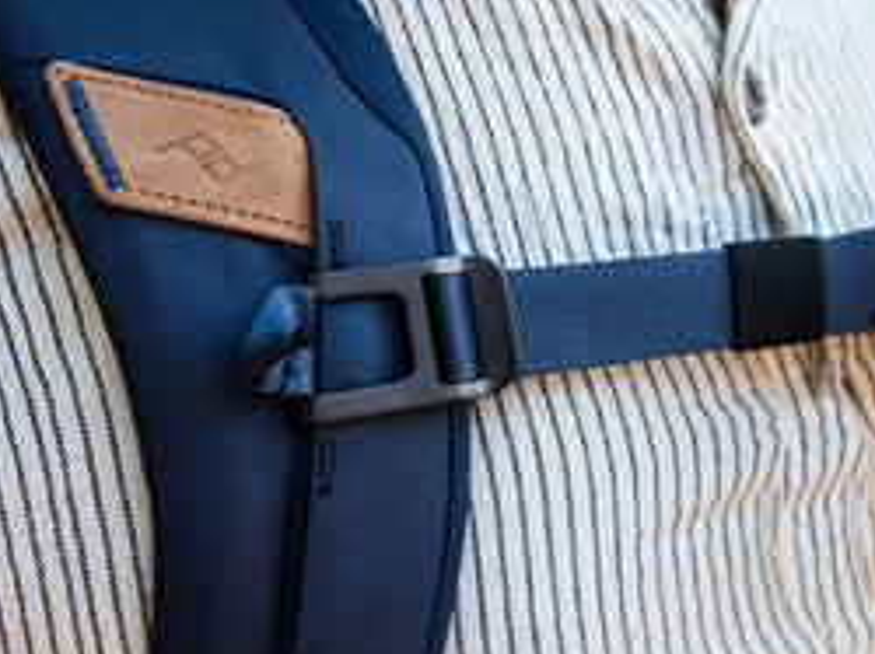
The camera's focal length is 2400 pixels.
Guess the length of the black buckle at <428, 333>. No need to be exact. around 5 cm
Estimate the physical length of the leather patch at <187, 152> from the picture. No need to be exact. close to 6 cm
